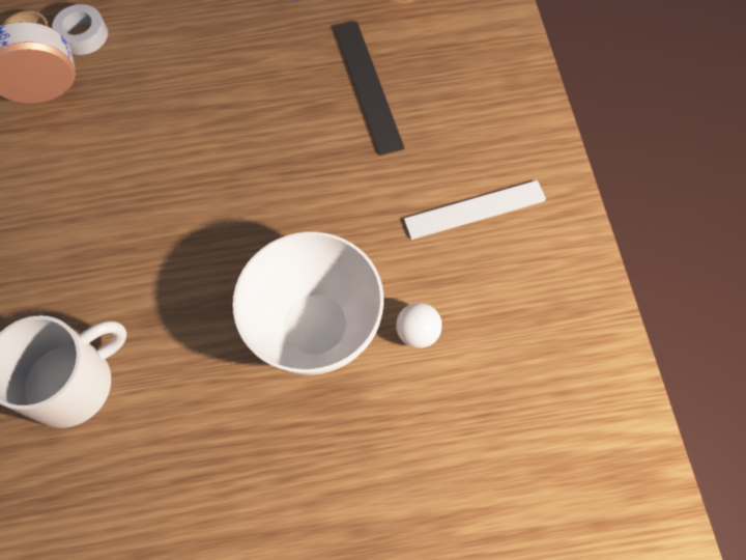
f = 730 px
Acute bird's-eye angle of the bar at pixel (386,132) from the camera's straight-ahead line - 15 deg
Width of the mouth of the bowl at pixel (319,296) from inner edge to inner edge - 12.0 cm
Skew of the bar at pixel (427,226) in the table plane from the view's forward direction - 75 deg
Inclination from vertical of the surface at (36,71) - 0 deg
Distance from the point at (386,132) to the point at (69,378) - 37.9 cm
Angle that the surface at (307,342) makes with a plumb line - 90 deg
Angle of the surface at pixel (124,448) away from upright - 90 deg
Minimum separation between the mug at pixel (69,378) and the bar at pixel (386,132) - 29.6 cm
